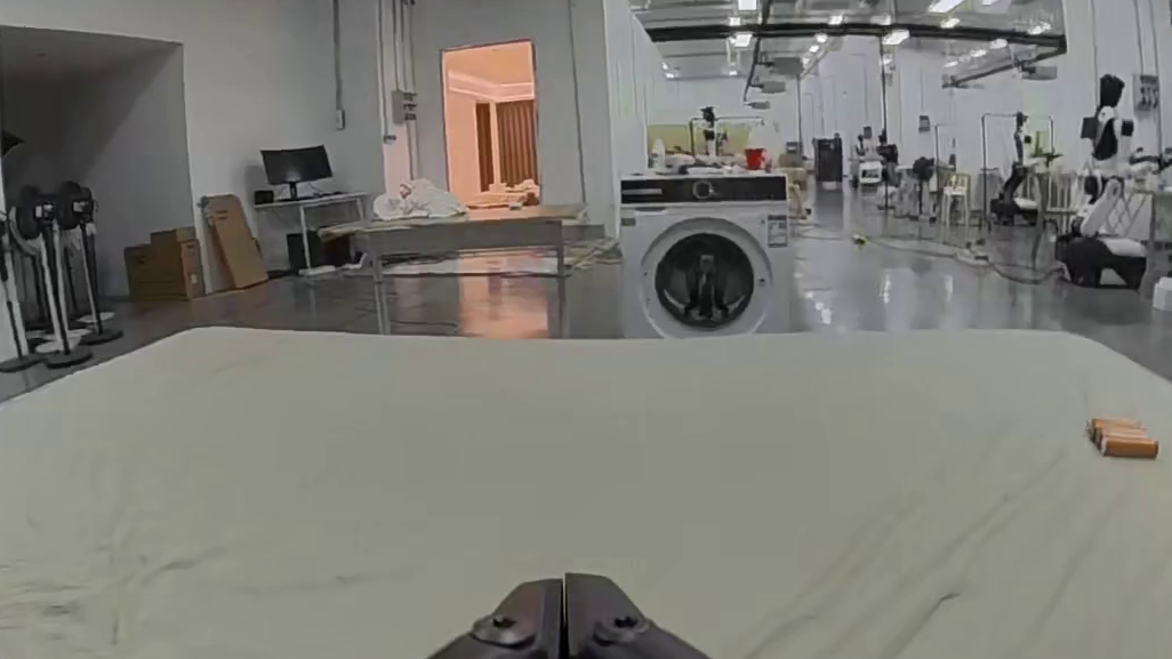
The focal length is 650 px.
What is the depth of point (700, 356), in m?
1.089
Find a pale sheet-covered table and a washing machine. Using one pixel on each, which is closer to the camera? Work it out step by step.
Pale sheet-covered table: at (547, 495), depth ≈ 65.5 cm
Washing machine: at (708, 260), depth ≈ 230.6 cm
Compare the depths: 65.5 < 230.6
Closer to the camera: pale sheet-covered table
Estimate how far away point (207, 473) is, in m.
0.705
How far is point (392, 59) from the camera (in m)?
6.967
